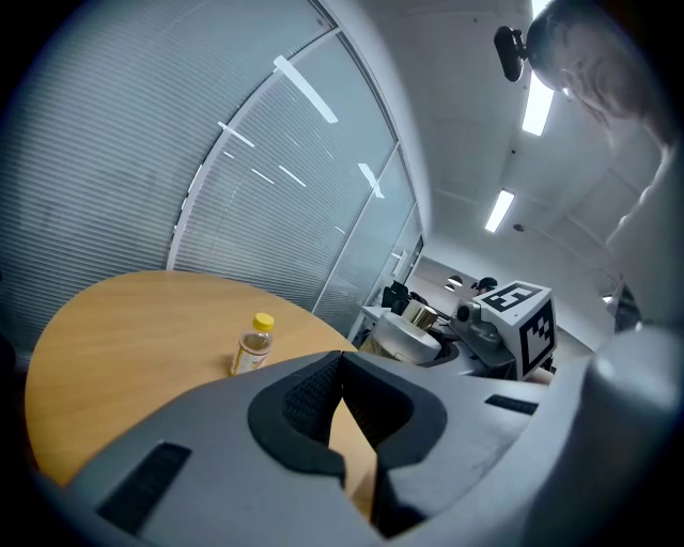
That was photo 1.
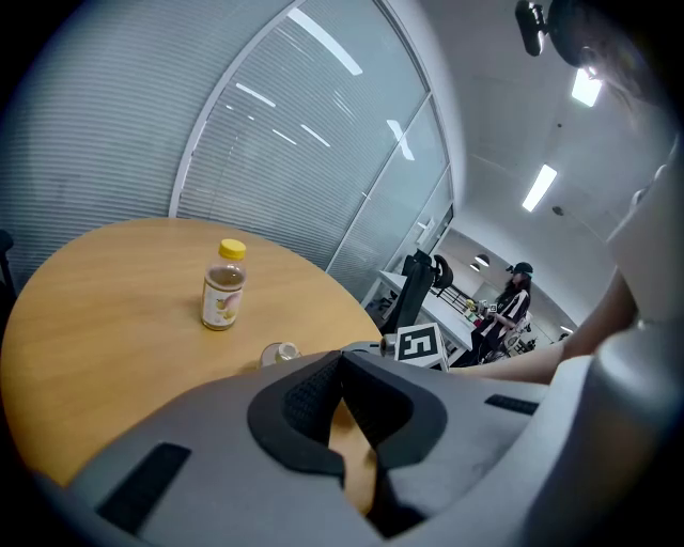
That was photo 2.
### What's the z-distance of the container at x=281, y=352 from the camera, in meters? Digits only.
0.20

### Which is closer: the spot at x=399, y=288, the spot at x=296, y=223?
spot at x=296, y=223

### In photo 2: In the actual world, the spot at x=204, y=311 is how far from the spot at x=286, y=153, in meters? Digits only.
0.81

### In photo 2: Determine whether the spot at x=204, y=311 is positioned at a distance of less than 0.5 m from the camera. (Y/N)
Y

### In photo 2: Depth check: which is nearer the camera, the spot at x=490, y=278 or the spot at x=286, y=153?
spot at x=286, y=153

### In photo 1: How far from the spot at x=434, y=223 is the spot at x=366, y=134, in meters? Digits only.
3.32

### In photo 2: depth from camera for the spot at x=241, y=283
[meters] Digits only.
0.25

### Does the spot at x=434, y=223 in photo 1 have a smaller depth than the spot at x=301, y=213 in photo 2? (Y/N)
N

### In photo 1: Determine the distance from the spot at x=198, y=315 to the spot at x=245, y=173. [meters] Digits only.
0.65

